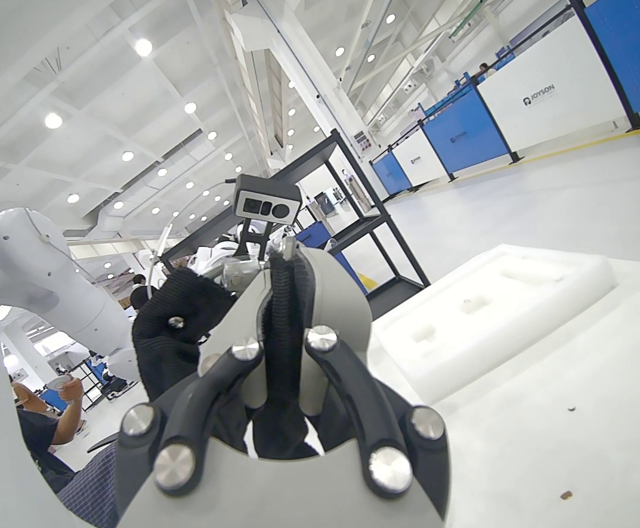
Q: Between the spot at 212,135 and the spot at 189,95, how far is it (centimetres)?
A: 107.8 cm
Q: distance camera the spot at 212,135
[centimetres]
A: 481.9 cm
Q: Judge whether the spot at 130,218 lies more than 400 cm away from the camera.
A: Yes
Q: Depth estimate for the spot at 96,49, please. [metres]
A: 2.286 m
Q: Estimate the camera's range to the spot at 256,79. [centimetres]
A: 375.7 cm
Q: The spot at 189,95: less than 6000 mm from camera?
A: Yes
